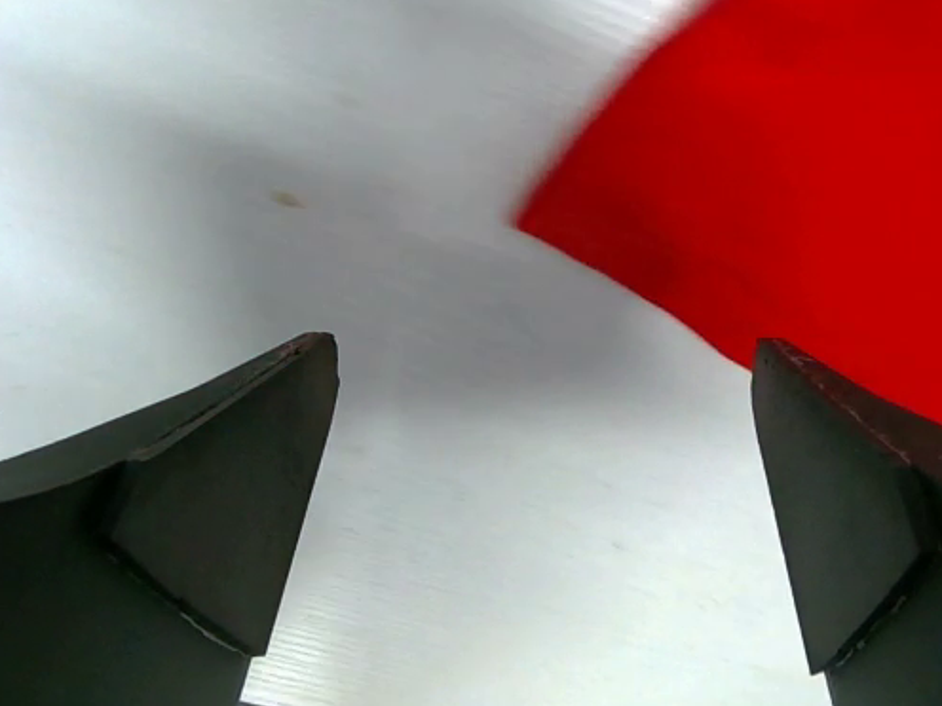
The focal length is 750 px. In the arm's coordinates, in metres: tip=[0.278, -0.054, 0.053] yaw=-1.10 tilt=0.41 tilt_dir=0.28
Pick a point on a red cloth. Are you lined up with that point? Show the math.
Red cloth: pixel (904, 156)
Where the gripper would land: (532, 256)
Error right in the image ≈ 0.089 m
Error up in the image ≈ 0.025 m
Image right, in the arm's axes = (cos(yaw), sin(yaw)) = (cos(-1.10), sin(-1.10)) = (0.454, -0.891)
Image up, in the arm's axes = (-sin(yaw), cos(yaw)) = (0.891, 0.454)
Move = error right × image right + error up × image up = 0.089 × (0.454, -0.891) + 0.025 × (0.891, 0.454) = (0.063, -0.068) m
Goal = tip + move = (0.278, -0.054) + (0.063, -0.068) = (0.341, -0.122) m
Length of the move = √(0.063² + (-0.068)²) = 0.093 m
Lined up (within 0.02 m)? 0.093 ≥ 0.02, so no
